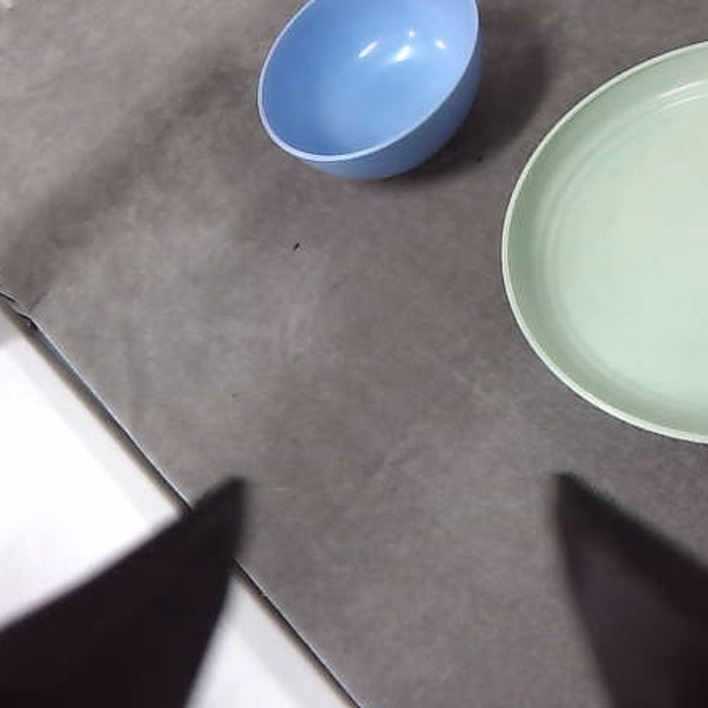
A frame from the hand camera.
1. What forward advance puts the fingertips level with the blue bowl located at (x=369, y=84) in centimeters?
Still 37.4 centimeters.
2. How far forward along the tool axis does the green plate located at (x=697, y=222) sit relative to the gripper's fingertips in centimeters?
Approx. 23.0 centimeters.
3. gripper has to go left to reach the green plate?
No.
4. Relative to the hand, does the blue bowl fall on the left or right?
I'd say left.
